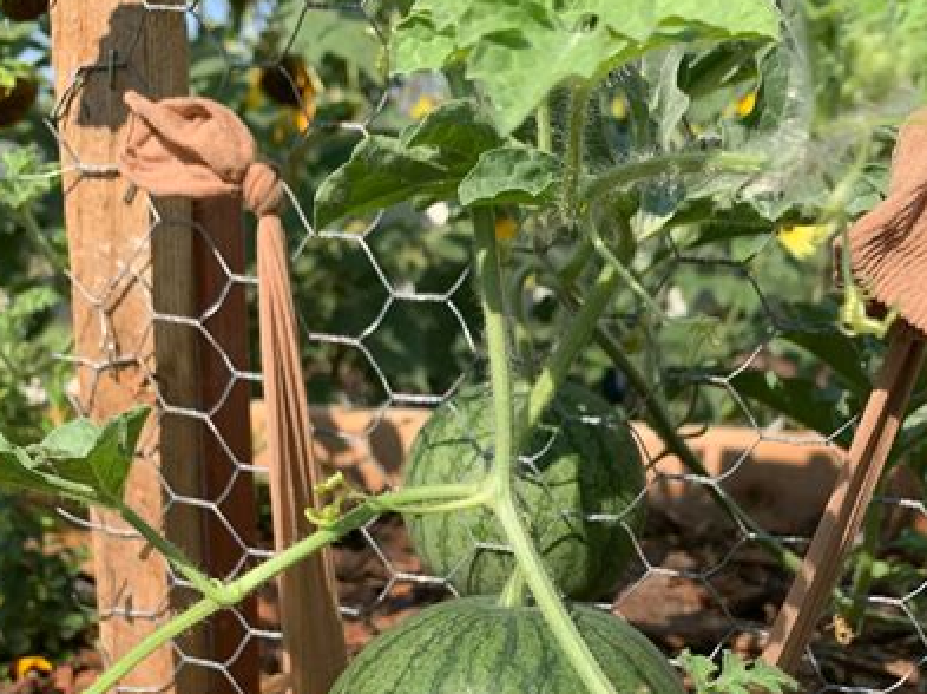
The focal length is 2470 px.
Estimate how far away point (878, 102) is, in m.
0.923
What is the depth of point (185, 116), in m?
1.265
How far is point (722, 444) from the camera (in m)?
1.885
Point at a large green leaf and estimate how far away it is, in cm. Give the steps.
Location: (569, 20)
Edge pixels: (395, 43), (767, 1)
Size in the image = sqrt((767 - 395)^2 + (43 - 1)^2) = 374 px
Actual size: about 14.7 cm
Depth = focal length * actual size / size in the image = 2470 * 14.7 / 374 = 97.1 cm
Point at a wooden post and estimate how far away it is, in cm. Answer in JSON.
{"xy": [227, 468], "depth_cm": 149.4}
